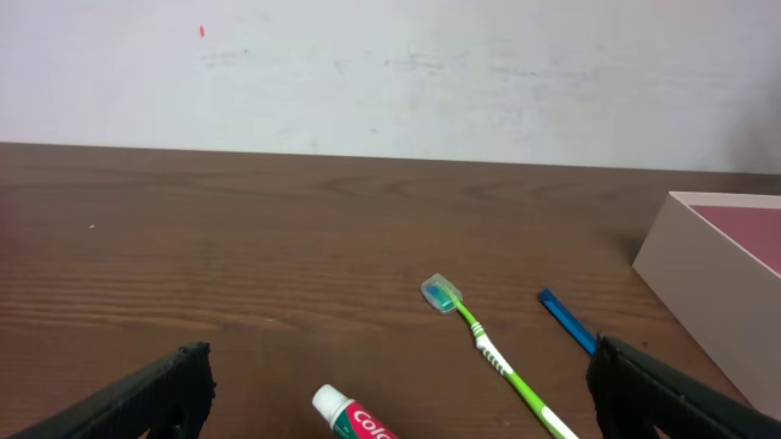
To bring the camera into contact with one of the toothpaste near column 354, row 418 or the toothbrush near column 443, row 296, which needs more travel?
the toothbrush
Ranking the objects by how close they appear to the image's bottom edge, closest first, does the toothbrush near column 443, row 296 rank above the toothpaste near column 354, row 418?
no
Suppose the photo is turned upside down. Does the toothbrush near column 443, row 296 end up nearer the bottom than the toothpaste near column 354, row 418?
yes
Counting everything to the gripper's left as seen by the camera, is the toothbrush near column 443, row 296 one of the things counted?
no
